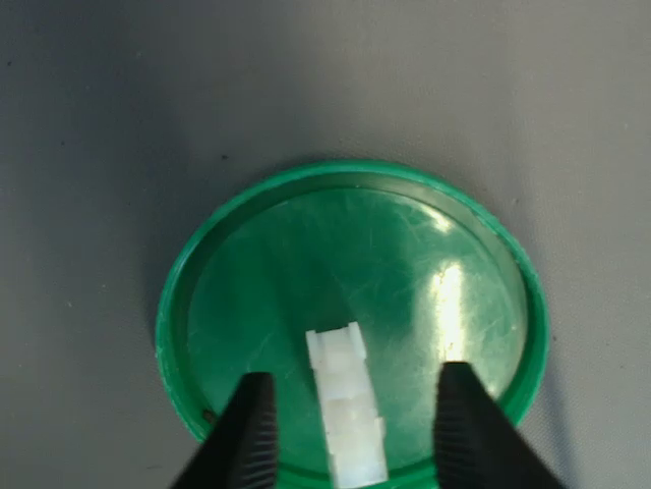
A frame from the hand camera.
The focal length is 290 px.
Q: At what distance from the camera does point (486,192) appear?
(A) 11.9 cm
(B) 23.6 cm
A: A
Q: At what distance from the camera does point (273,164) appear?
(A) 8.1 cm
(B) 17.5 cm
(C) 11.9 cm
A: C
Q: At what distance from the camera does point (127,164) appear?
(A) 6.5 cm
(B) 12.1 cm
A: B
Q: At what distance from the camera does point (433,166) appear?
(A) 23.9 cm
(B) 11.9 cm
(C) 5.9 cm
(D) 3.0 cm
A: B
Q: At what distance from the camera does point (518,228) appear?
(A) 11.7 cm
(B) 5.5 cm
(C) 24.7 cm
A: A
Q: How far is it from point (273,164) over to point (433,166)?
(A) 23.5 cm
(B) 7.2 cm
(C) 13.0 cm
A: B
